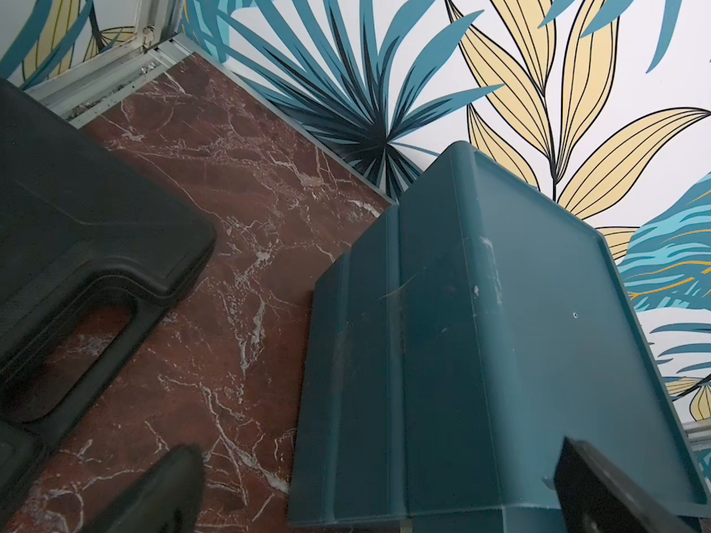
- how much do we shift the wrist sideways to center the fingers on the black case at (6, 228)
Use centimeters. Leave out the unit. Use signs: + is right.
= -22.1
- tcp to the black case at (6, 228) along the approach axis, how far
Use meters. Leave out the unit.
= 0.139
